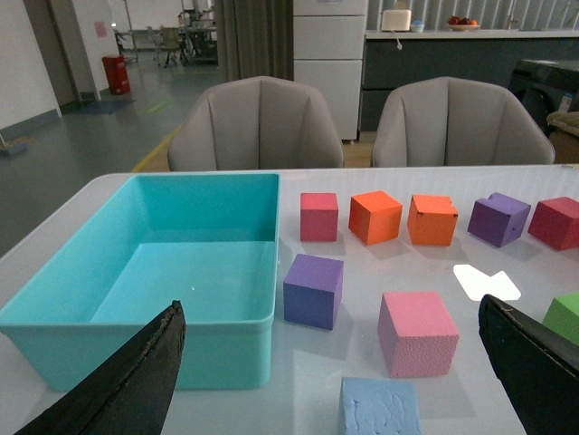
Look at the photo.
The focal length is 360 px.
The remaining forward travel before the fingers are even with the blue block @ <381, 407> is 0.090 m.
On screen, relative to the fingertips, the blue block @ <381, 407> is lower.
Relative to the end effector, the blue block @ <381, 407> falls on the right.
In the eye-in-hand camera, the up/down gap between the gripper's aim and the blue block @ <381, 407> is 0.191 m down.
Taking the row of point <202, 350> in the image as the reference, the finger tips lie above it.
